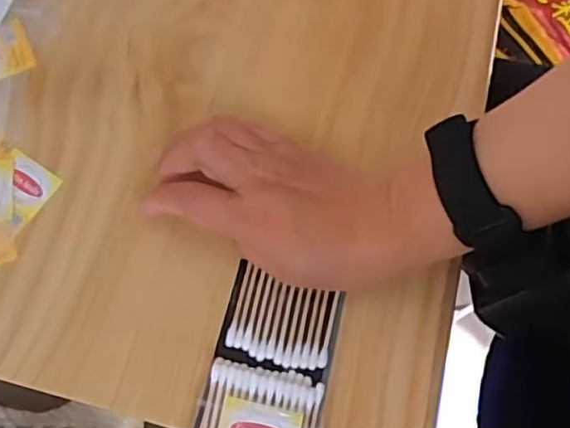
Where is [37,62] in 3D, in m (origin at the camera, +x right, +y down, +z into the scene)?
(-0.154, -0.094, 0.389)

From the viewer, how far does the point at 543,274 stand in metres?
0.30

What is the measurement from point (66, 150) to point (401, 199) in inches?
7.84

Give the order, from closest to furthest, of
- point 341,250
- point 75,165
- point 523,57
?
point 341,250, point 75,165, point 523,57

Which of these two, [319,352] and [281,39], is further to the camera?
[281,39]

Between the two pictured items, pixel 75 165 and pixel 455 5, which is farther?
pixel 455 5

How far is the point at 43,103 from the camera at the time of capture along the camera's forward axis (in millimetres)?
385

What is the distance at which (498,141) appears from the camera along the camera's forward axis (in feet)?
0.94

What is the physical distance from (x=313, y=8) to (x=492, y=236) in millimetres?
205

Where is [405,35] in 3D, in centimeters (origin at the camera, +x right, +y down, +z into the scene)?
(7.7, -11.4, 41.2)

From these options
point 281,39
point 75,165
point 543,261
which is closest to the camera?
point 543,261

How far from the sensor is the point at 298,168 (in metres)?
0.34

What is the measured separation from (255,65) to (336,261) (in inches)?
5.88

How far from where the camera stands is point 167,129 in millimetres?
385

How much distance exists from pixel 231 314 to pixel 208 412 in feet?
0.17

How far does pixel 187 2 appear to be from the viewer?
422 millimetres

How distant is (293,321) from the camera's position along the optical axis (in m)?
0.34

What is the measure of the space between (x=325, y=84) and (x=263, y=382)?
0.18 meters

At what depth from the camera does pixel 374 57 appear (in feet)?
1.33

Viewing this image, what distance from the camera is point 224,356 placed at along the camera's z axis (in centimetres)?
34.0

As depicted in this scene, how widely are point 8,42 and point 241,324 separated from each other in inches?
8.86

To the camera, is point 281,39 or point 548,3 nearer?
point 281,39

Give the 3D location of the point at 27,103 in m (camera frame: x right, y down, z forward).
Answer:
(-0.157, -0.068, 0.383)
